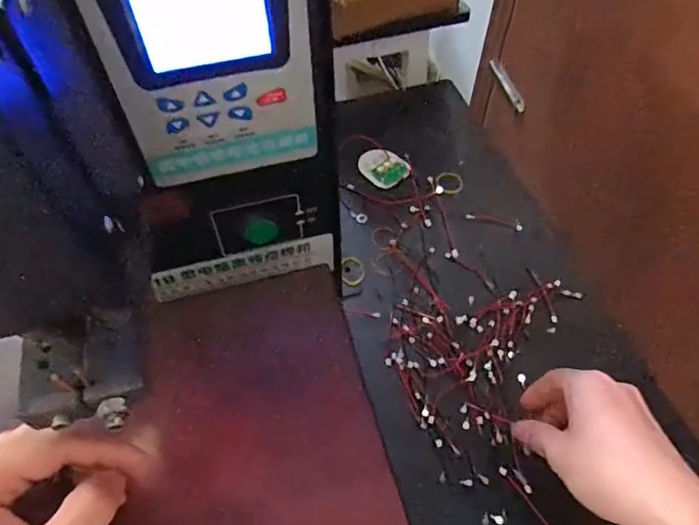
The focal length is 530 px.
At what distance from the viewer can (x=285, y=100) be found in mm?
317

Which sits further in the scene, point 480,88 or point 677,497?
point 480,88

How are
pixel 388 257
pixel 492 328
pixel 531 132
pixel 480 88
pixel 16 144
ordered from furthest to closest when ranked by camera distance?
pixel 480 88
pixel 531 132
pixel 388 257
pixel 492 328
pixel 16 144

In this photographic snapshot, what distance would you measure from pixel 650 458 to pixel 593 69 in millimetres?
778

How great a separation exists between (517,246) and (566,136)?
489 millimetres

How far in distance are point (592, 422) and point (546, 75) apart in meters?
0.804

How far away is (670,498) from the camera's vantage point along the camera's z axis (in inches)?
10.88

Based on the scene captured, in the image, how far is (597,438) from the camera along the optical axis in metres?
0.313

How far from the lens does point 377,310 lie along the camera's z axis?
51.0 cm

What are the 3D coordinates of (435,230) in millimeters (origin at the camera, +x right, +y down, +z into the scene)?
(92, -35, 569)

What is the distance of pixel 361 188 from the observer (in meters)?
0.605

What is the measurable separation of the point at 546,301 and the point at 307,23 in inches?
13.97

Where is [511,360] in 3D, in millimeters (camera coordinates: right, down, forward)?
(146, 88, 475)

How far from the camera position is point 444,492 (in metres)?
0.417

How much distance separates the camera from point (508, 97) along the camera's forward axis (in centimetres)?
103.3

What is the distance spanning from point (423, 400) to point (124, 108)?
12.70 inches

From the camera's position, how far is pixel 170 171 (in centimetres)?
33.5

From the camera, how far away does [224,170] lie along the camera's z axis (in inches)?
13.63

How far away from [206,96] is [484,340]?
1.066 ft

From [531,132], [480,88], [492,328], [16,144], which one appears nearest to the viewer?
[16,144]

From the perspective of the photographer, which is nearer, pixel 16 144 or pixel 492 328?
pixel 16 144

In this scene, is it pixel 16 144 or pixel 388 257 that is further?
pixel 388 257

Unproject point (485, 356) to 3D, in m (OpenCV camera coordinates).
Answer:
(0.123, 0.085, 0.479)
